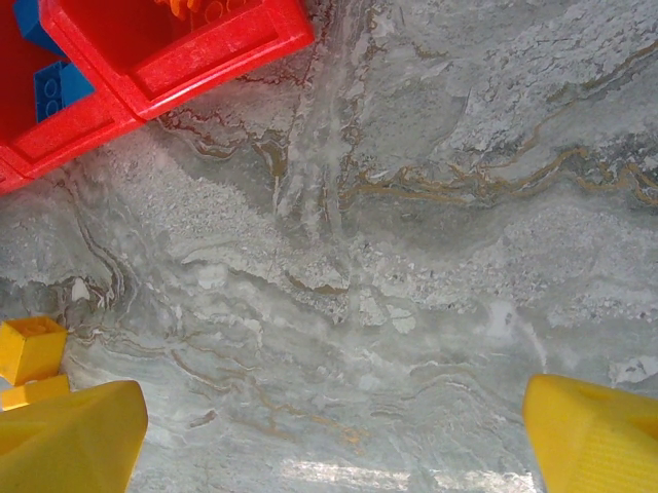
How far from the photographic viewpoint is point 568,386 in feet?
0.27

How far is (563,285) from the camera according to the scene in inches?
6.88

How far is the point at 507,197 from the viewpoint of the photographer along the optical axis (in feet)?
0.61

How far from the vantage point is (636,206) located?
0.16 m

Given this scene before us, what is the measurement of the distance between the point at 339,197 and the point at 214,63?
0.327ft

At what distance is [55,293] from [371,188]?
28.0cm

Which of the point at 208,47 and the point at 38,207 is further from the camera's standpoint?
the point at 38,207

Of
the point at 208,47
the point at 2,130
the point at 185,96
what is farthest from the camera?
the point at 2,130

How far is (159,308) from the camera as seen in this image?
27.5 centimetres

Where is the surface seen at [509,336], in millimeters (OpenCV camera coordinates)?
(82, 41, 183)

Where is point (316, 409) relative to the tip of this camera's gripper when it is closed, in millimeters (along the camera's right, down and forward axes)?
(-9, 55, 130)

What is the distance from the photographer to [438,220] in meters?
0.20

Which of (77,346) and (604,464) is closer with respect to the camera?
(604,464)

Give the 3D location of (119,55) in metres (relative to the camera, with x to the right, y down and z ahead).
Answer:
(-0.119, -0.108, 0.225)

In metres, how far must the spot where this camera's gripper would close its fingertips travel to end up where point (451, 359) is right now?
0.12

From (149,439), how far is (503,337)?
0.793ft

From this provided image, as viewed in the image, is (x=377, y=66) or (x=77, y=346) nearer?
(x=377, y=66)

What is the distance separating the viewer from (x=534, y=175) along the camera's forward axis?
0.18 metres

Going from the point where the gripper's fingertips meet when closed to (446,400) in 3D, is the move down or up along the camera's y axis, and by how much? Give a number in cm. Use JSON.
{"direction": "down", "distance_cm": 3.9}

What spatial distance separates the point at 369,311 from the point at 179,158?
16.7 centimetres

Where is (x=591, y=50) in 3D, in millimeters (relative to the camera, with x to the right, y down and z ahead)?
(114, -86, 173)

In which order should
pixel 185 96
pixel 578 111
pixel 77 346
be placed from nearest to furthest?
pixel 578 111 < pixel 185 96 < pixel 77 346

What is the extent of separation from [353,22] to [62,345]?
319 mm

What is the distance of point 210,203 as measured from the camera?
259 millimetres

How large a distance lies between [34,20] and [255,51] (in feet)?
0.66

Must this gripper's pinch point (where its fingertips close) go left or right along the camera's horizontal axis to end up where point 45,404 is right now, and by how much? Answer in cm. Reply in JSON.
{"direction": "left", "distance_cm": 5.7}

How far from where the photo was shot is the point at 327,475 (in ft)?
0.72
